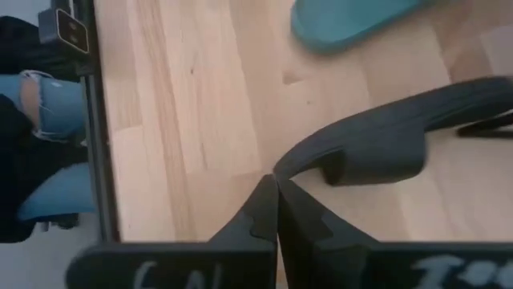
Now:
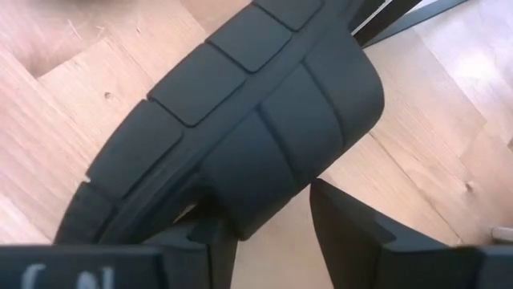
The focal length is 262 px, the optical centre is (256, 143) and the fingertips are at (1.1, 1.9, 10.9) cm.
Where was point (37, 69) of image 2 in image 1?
[286, 80]
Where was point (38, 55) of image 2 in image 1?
[290, 74]
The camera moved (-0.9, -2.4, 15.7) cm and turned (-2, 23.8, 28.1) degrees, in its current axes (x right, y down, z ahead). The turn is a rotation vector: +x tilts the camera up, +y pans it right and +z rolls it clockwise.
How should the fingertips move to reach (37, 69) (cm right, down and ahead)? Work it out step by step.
In image 1: (286, 80)
Lens distortion: small
Without the rotation = (286, 80) rotated by (2, -23.8, -28.1) degrees = (140, 87)
Disparity in x = 140 − 37 = 103 px
Pixels from centre = 140 − 256 = -116 px
Depth = (focal length × move right − pixels from centre × move ahead) / disparity = (262 × (-0.9) − (-116) × 15.7) / 103 = (-235.8 − (-1821.2)) / 103 = 1585.4 / 103 = 15.4 cm
Right of the camera = (x − centre x) × depth / focal length = (37 − 256) × 15.4 / 262 = -12.9 cm
Down from the camera = (y − centre y) × depth / focal length = (69 − 143) × 15.4 / 262 = -4.3 cm
Offset = (right, down, depth) − fingertips = (-12.9, -4.3, 15.4) − (1.1, 1.9, 10.9) = (-14.0, -6.2, 4.5) cm
Between the fingers? no
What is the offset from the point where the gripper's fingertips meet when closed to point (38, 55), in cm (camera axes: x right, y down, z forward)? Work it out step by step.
In image 1: (290, 74)
Lens distortion: small
Without the rotation = (290, 74) rotated by (2, -23.8, -28.1) degrees = (141, 79)
Disparity in x = 141 − 38 = 103 px
Pixels from centre = 141 − 256 = -115 px
Depth = (focal length × move right − pixels from centre × move ahead) / disparity = (262 × (-0.9) − (-115) × 15.7) / 103 = (-235.8 − (-1805.5)) / 103 = 1569.7 / 103 = 15.2 cm
Right of the camera ≈ -12.8 cm
Down from the camera ≈ -5.1 cm
Offset = (right, down, depth) − fingertips = (-12.8, -5.1, 15.2) − (1.1, 1.9, 10.9) = (-13.9, -7.0, 4.3) cm
Between the fingers? no
